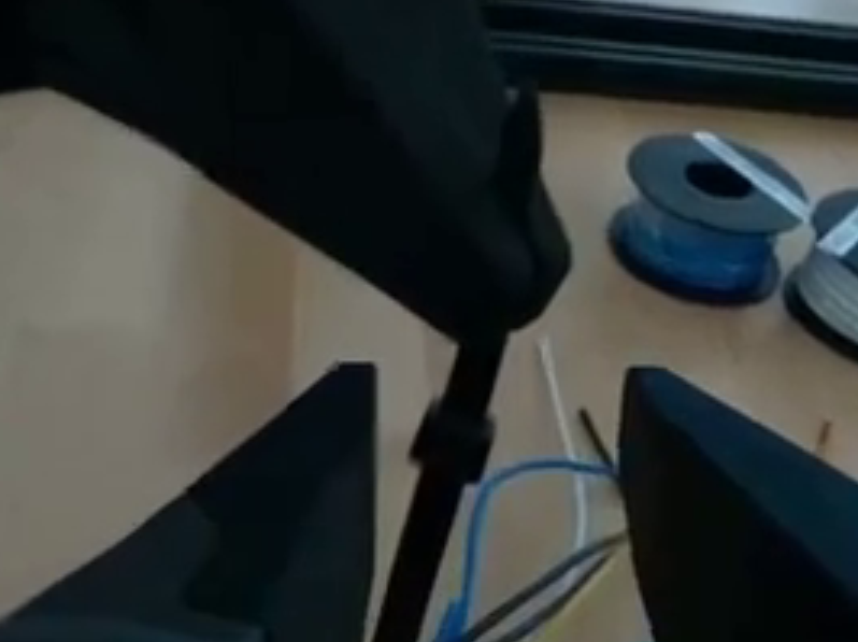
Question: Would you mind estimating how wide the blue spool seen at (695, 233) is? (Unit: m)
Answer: About 0.052 m.

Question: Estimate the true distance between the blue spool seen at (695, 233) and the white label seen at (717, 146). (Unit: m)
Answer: Straight line: 0.051 m.

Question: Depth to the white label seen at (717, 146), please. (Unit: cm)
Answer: About 40.7 cm from the camera.

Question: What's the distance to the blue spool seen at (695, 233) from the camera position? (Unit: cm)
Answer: Roughly 37.5 cm from the viewpoint.

